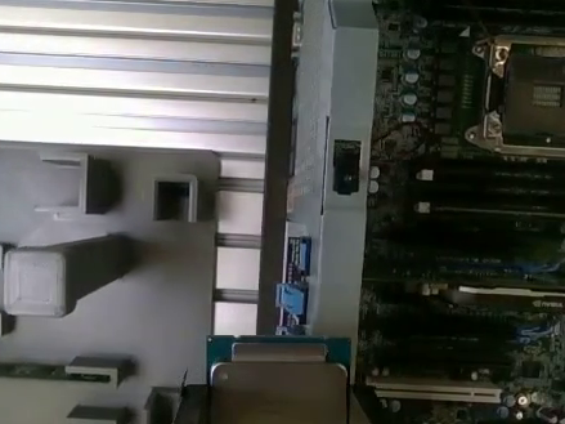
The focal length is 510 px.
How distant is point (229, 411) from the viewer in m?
0.154

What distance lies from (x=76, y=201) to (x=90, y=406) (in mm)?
146

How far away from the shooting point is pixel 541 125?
1.149ft

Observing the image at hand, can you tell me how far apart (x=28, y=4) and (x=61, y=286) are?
0.238m

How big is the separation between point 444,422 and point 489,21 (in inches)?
10.46

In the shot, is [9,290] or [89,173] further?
[89,173]

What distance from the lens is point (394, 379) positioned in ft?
1.105

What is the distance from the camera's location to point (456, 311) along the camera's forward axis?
0.349 metres

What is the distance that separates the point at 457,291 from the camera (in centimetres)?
28.1

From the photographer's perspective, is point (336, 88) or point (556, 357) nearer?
point (336, 88)

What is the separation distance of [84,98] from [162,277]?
0.137 metres

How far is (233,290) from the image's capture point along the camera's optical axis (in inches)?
14.11

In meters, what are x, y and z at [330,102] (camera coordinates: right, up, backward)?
(0.017, 0.039, -0.189)

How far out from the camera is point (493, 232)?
0.350m

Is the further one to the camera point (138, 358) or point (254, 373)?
point (138, 358)

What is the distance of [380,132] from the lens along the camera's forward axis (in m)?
0.344

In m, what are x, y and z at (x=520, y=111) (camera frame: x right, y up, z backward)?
(0.154, 0.065, -0.349)

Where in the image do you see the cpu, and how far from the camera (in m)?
[277,416], 0.155 m
